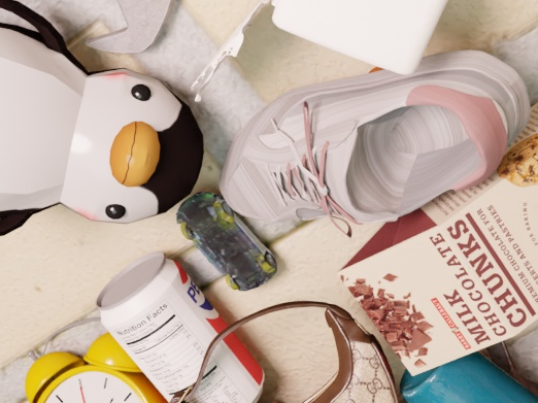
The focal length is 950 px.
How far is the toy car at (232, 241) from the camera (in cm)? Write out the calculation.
Edges: (186, 197), (264, 283)
Actual size across the line of sight ~ 8.6 cm
Size in pixels = sqrt((264 - 186)**2 + (283 - 197)**2) = 116 px
Depth = focal length * actual size / size in pixels = 950 * 8.6 / 116 = 70.4 cm
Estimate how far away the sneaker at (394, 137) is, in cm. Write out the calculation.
Edges: (220, 184), (529, 108)
Actual size across the line of sight ~ 20.5 cm
Size in pixels = sqrt((529 - 220)**2 + (184 - 108)**2) = 318 px
Depth = focal length * actual size / size in pixels = 950 * 20.5 / 318 = 61.2 cm
